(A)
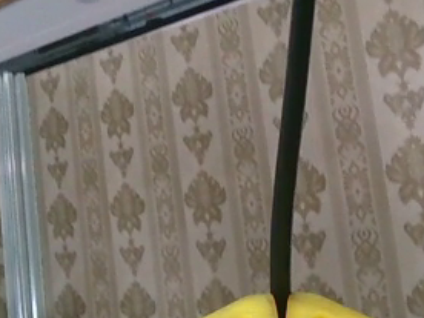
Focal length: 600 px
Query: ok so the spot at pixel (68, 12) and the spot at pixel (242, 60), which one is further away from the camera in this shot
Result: Farther: the spot at pixel (68, 12)
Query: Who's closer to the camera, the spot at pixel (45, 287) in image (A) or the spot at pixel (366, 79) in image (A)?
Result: The spot at pixel (366, 79) in image (A), I think.
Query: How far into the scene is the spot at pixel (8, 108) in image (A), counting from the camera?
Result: Roughly 0.981 meters.
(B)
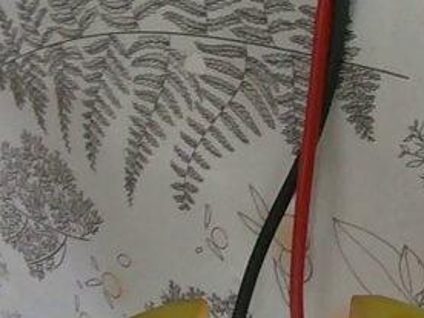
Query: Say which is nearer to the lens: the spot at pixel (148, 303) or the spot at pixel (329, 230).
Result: Pretty sure it's the spot at pixel (329, 230).
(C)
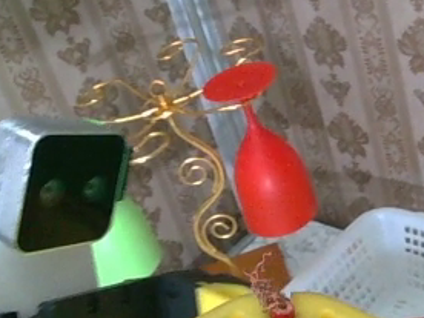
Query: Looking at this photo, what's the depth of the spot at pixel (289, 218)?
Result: Roughly 0.622 meters from the viewpoint.
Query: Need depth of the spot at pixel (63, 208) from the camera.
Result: The spot at pixel (63, 208) sits about 0.211 meters away.
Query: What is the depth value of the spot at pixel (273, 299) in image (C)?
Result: Depth: 0.089 meters.
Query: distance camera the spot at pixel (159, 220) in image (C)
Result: 0.915 meters.
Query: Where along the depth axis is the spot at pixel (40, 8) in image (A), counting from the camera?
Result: 3.634 meters from the camera.
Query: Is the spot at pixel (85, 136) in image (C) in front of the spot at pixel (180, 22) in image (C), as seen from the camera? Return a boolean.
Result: True
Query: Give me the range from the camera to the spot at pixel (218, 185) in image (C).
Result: The spot at pixel (218, 185) in image (C) sits about 0.697 meters away.
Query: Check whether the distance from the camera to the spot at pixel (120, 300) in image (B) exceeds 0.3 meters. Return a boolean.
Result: False
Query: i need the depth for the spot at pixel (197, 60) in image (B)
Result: It's 0.151 meters away.
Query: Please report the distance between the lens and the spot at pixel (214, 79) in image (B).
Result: Close to 0.149 meters.
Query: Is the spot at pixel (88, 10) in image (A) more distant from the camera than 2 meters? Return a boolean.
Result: True
